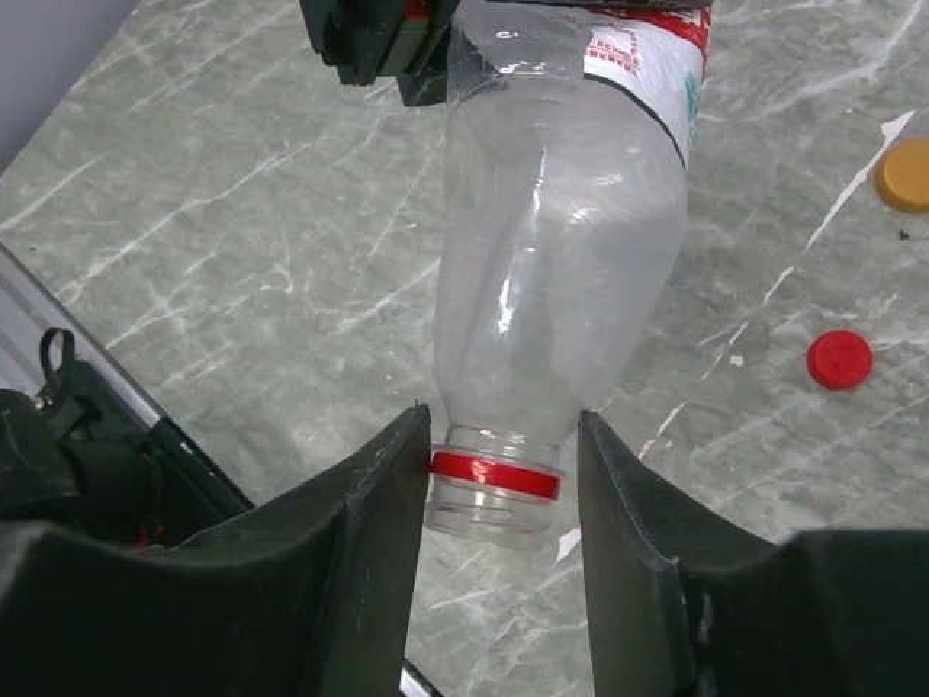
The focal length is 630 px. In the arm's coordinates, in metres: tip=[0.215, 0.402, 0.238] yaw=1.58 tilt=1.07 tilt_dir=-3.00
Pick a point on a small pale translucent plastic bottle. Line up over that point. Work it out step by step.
Small pale translucent plastic bottle: at (572, 80)
Where the gripper would land: (502, 424)
Offset right in the picture ≈ 0.021 m
Offset up in the picture ≈ 0.076 m
Picture right, in the arm's axes = (cos(yaw), sin(yaw)) = (cos(1.58), sin(1.58)) = (-0.009, 1.000)
Picture up, in the arm's axes = (-sin(yaw), cos(yaw)) = (-1.000, -0.009)
Move = offset right × picture right + offset up × picture up = 0.021 × (-0.009, 1.000) + 0.076 × (-1.000, -0.009) = (-0.076, 0.020) m
New position = tip + move = (0.215, 0.402) + (-0.076, 0.020) = (0.139, 0.422) m
Length of the move = √((-0.076)² + 0.020²) = 0.079 m
Lined up already (within 0.02 m)? 0.079 ≥ 0.02, so no
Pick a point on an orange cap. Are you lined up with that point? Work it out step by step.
Orange cap: at (919, 167)
Where the gripper would land: (502, 424)
Offset right in the picture ≈ 0.176 m
Offset up in the picture ≈ 0.151 m
Picture right, in the arm's axes = (cos(yaw), sin(yaw)) = (cos(1.58), sin(1.58)) = (-0.009, 1.000)
Picture up, in the arm's axes = (-sin(yaw), cos(yaw)) = (-1.000, -0.009)
Move = offset right × picture right + offset up × picture up = 0.176 × (-0.009, 1.000) + 0.151 × (-1.000, -0.009) = (-0.153, 0.175) m
New position = tip + move = (0.215, 0.402) + (-0.153, 0.175) = (0.062, 0.577) m
Length of the move = √((-0.153)² + 0.175²) = 0.232 m
Lined up (within 0.02 m)? 0.232 ≥ 0.02, so no
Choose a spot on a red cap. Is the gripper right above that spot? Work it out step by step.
Red cap: at (838, 356)
Where the gripper would land: (502, 424)
Offset right in the picture ≈ 0.126 m
Offset up in the picture ≈ 0.048 m
Picture right, in the arm's axes = (cos(yaw), sin(yaw)) = (cos(1.58), sin(1.58)) = (-0.009, 1.000)
Picture up, in the arm's axes = (-sin(yaw), cos(yaw)) = (-1.000, -0.009)
Move = offset right × picture right + offset up × picture up = 0.126 × (-0.009, 1.000) + 0.048 × (-1.000, -0.009) = (-0.049, 0.126) m
New position = tip + move = (0.215, 0.402) + (-0.049, 0.126) = (0.166, 0.528) m
Length of the move = √((-0.049)² + 0.126²) = 0.135 m
Lined up (within 0.02 m)? 0.135 ≥ 0.02, so no
